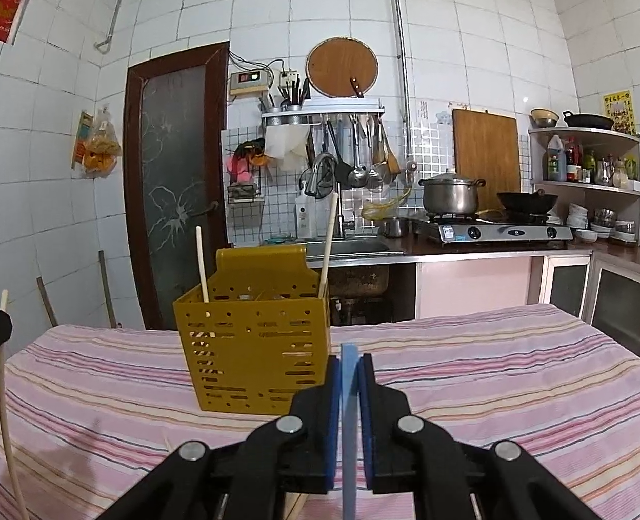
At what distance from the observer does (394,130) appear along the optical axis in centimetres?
148.8

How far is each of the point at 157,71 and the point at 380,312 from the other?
70.63 inches

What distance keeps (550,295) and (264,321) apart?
1313 millimetres

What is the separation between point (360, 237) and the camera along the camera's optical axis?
1.480m

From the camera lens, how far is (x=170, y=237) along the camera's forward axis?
161.3 centimetres

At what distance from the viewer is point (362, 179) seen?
1.414 meters

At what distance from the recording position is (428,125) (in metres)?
1.488

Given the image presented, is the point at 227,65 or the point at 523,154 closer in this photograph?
the point at 227,65

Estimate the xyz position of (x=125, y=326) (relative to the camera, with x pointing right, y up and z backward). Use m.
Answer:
(-1.234, -0.394, -1.689)

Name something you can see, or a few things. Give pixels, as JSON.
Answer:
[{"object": "blue utensil", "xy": [349, 457]}]

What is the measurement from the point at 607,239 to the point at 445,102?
1.232 metres

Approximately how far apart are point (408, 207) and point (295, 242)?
599 millimetres

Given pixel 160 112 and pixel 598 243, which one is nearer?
pixel 598 243

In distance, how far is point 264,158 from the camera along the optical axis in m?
1.405

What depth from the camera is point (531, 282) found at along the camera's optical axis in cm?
113.9

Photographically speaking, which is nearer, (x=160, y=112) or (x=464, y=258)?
(x=464, y=258)

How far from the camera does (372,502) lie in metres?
0.180

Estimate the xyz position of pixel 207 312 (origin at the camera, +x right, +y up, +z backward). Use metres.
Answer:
(-0.108, -0.048, -0.285)
